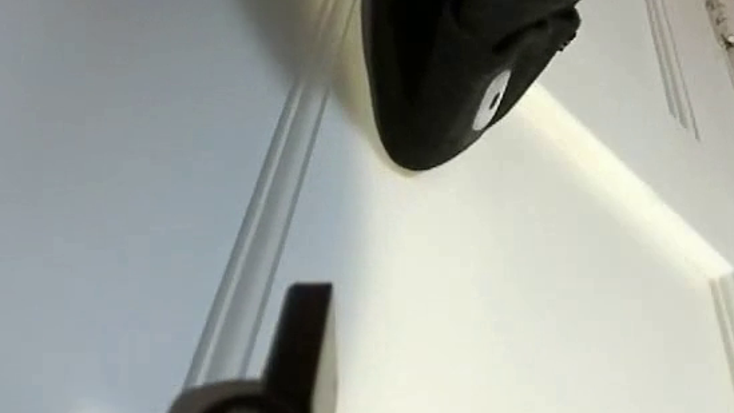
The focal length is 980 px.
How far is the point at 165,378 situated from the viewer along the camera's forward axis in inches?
13.59

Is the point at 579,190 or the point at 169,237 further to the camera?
the point at 579,190

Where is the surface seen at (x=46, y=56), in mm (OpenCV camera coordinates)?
(-125, -59, 389)

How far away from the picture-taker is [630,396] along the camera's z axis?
552mm

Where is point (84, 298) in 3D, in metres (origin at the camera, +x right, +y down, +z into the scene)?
(-0.096, 0.032, 0.341)

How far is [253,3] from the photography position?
1.663ft

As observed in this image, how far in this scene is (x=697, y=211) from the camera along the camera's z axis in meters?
0.736

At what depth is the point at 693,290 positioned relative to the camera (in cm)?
70.1

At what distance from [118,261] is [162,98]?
0.092 metres

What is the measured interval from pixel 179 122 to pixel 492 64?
146 mm

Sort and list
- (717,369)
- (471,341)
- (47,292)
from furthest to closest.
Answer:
(717,369), (471,341), (47,292)

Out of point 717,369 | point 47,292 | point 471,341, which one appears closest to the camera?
point 47,292

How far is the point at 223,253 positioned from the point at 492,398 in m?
0.150

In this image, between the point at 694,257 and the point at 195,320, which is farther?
the point at 694,257

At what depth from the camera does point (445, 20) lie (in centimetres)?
45.3

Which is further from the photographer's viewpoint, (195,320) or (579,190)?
(579,190)

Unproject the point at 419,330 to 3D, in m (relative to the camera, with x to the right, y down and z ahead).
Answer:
(0.024, 0.057, 0.449)

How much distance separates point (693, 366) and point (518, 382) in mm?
204

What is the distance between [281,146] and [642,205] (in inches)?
13.04

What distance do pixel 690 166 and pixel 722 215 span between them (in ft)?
0.154

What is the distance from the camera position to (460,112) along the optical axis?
18.55 inches

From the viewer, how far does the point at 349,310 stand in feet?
1.392

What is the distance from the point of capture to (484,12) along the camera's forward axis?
43.6 cm
